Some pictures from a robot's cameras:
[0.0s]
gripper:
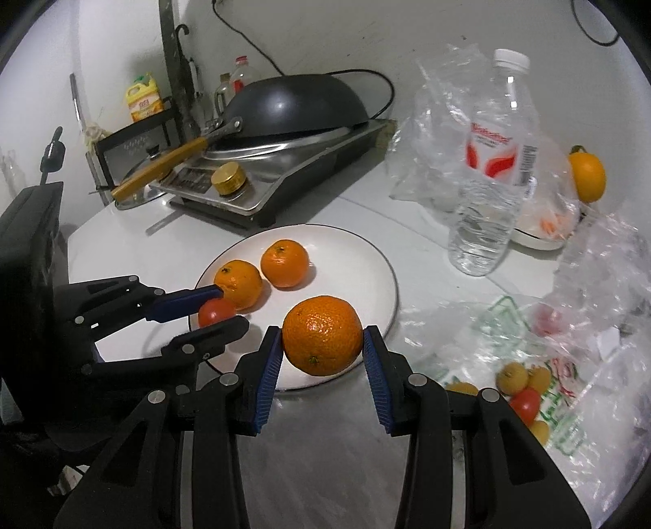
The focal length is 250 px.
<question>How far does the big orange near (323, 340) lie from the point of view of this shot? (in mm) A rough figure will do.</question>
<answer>Roughly 102 mm from the viewpoint.</answer>
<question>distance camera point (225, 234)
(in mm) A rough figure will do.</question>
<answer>Somewhere near 325 mm.</answer>
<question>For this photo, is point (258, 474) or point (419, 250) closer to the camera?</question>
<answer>The nearer one is point (258, 474).</answer>
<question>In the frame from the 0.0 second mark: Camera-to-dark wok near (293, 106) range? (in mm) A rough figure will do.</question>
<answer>It's about 338 mm away.</answer>
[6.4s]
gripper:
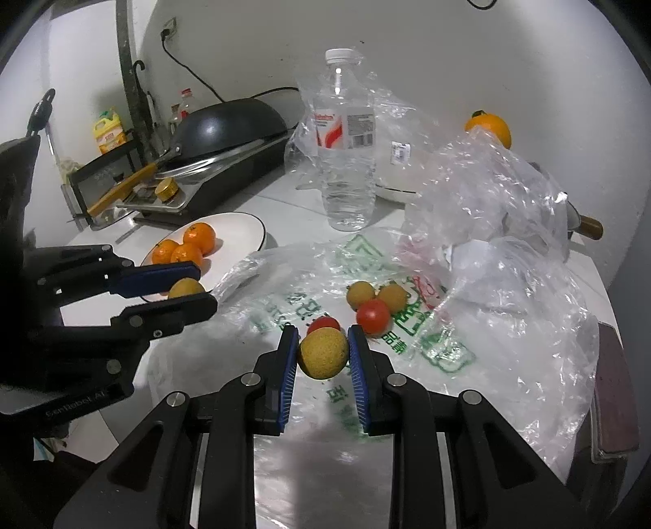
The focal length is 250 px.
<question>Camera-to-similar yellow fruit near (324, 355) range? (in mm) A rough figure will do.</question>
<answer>I'd say 102 mm.</answer>
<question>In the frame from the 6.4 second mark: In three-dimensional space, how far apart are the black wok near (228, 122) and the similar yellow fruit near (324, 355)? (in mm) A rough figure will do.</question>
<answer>It's about 503 mm.</answer>
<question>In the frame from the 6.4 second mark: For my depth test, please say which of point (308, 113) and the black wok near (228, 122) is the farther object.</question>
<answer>Probably the black wok near (228, 122).</answer>
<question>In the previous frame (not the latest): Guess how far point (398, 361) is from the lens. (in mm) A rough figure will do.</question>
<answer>Maybe 87 mm.</answer>
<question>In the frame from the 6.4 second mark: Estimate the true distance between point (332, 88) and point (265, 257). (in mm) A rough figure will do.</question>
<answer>It's about 193 mm.</answer>
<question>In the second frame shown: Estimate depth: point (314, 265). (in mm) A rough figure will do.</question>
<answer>The depth is 250 mm.</answer>
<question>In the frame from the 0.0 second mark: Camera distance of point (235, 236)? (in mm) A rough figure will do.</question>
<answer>Somewhere near 318 mm.</answer>
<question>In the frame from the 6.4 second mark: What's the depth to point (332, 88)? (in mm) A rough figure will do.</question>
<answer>Point (332, 88) sits about 218 mm away.</answer>
